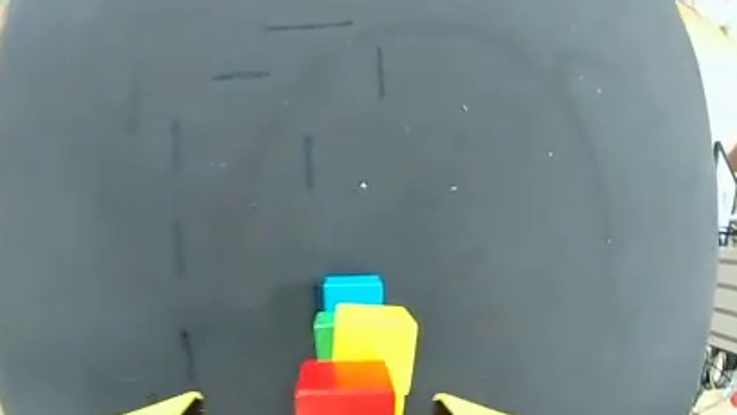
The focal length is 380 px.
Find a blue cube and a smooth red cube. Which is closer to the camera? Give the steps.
Blue cube: at (341, 287), depth ~ 19.8 cm
Smooth red cube: at (344, 399), depth ~ 10.8 cm
Depths: 10.8 < 19.8
Answer: smooth red cube
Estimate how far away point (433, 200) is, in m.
0.219
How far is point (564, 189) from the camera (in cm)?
21.3
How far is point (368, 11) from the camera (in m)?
0.211
